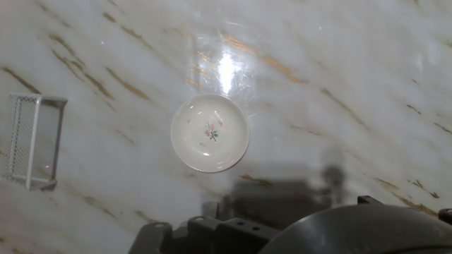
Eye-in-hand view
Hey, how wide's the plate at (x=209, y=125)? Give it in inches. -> 4.1 in.
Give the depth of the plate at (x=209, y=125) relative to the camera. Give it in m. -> 0.427 m.
